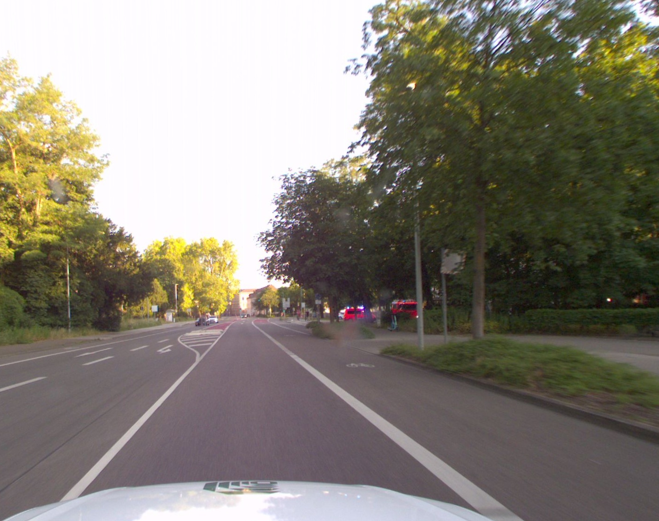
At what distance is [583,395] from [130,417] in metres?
7.19

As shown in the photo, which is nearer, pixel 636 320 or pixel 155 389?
pixel 155 389

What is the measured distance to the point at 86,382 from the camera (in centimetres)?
954

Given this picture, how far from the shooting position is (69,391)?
8221mm

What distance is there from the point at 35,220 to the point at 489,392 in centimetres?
3485

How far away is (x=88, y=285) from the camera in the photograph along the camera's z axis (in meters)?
37.3

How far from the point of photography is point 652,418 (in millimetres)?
6661

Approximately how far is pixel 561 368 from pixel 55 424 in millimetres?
8652

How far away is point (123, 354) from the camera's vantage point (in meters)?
16.9

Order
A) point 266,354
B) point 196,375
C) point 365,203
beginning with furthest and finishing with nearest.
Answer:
point 266,354, point 365,203, point 196,375

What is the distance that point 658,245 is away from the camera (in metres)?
25.1

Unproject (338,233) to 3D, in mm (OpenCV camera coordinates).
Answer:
(283, -1898, 34465)

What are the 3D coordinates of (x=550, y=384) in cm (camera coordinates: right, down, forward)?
(378, 221, 885)

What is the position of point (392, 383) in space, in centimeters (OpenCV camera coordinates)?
(127, 263, 1008)

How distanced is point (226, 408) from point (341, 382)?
142 inches

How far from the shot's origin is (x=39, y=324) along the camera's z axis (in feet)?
100

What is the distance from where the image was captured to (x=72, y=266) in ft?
115

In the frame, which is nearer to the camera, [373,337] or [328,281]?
[373,337]

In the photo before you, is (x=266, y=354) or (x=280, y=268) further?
(x=280, y=268)

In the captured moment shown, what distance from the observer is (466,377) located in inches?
420

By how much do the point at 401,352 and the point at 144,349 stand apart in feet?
38.6

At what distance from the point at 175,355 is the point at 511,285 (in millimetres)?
20216

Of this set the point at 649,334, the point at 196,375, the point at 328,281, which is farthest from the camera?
the point at 328,281
